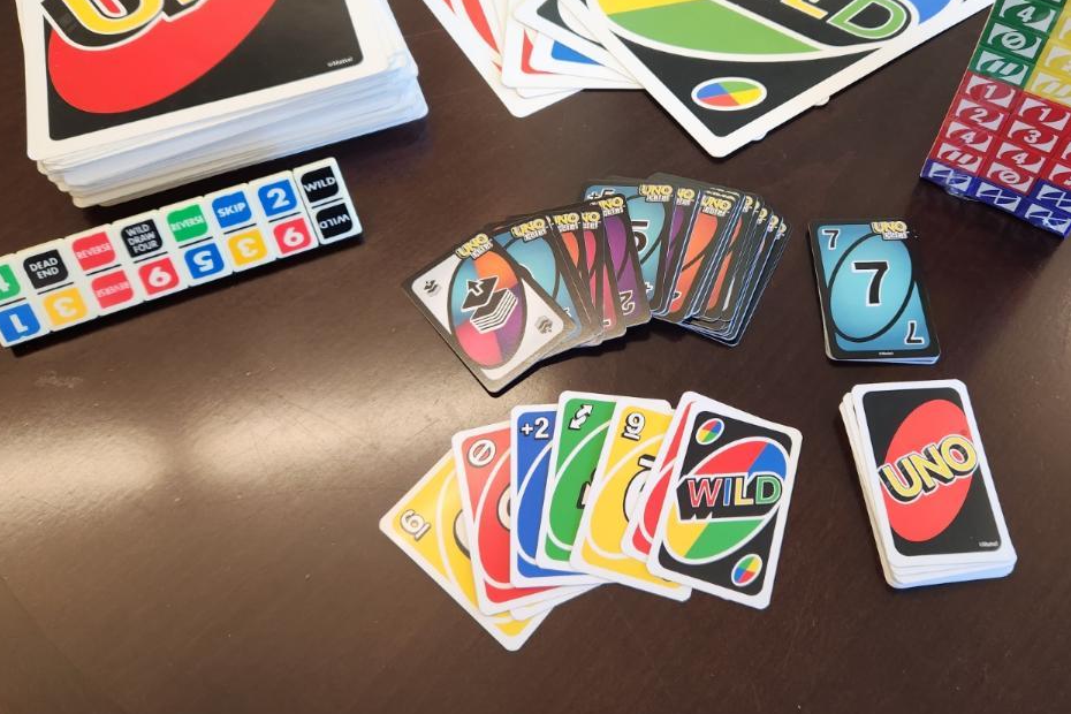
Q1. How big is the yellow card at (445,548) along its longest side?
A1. 84 mm

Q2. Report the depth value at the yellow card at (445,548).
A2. 584 mm

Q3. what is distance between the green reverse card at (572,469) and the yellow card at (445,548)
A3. 65 mm

